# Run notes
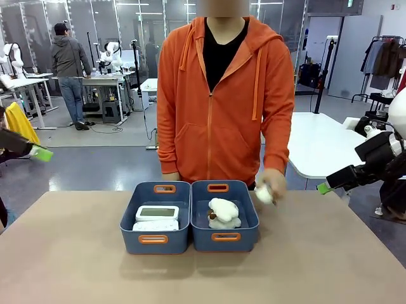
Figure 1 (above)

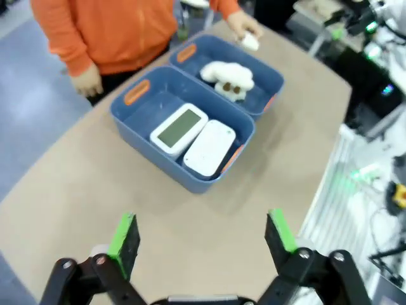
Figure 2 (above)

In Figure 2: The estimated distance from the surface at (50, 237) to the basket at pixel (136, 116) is 34.9 centimetres.
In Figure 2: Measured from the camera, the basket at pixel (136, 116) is 54.6 centimetres away.
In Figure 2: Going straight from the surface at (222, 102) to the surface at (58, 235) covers 47.0 centimetres.
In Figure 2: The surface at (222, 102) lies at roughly 51.8 centimetres from the camera.
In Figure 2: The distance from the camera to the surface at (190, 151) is 47.4 centimetres.
